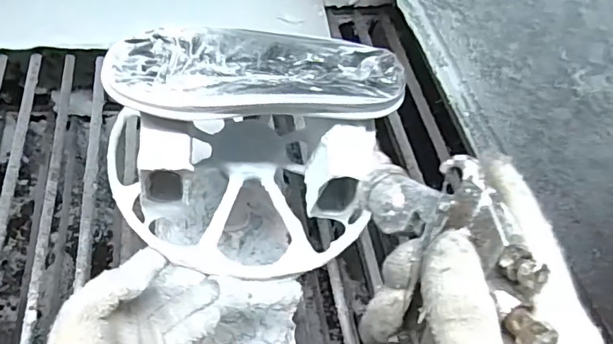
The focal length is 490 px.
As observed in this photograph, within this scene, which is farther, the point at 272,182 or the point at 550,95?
the point at 550,95

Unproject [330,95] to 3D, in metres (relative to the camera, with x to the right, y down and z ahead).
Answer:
(0.018, -0.062, 0.400)

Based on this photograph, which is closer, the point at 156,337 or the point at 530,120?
the point at 156,337

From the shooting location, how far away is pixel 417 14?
916 millimetres

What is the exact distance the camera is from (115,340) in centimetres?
34.9

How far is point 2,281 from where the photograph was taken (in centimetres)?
112.7

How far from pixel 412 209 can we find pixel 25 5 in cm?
103.1

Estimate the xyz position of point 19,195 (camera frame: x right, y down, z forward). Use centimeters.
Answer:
(-76.7, 6.3, 120.1)

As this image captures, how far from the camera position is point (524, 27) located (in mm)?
688

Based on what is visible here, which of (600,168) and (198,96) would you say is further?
(600,168)

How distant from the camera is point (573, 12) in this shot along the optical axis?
2.036 ft

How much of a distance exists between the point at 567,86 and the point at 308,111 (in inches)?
15.01

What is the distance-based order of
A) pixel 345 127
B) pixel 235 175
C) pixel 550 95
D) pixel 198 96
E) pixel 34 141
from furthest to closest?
pixel 34 141 → pixel 550 95 → pixel 235 175 → pixel 345 127 → pixel 198 96

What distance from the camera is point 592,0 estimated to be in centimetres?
59.6

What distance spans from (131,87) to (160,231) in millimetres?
321

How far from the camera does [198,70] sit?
39.0cm

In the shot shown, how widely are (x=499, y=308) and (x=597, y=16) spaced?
48.9 centimetres

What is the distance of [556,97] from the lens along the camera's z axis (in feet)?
2.10

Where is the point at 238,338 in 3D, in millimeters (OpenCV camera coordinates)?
(-85, 205, 589)

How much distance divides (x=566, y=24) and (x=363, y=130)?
35.0 cm

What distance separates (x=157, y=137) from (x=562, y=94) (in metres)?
0.49

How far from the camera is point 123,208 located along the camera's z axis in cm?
44.4

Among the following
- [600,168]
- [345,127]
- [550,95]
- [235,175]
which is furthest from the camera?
[550,95]
